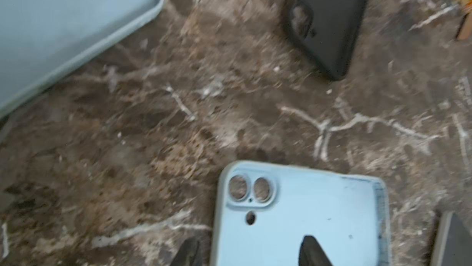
Is the black case @ column 322, row 17 currently positioned left of the claw?
Answer:
no
Would moving right or moving left take the gripper toward the light blue case @ column 330, row 206?
Answer:
right
In the direction the gripper is pointing, would moving 37 cm leave the fingertips short of the black case @ column 322, row 17?
Answer:
no
Would the gripper's fingertips be past the light blue case @ column 330, row 206 after a 20 cm push forward?
Answer:
yes
In image coordinates, must the light blue case @ column 330, row 206 move up or down to reach the black case @ column 322, row 17?
Answer:
up
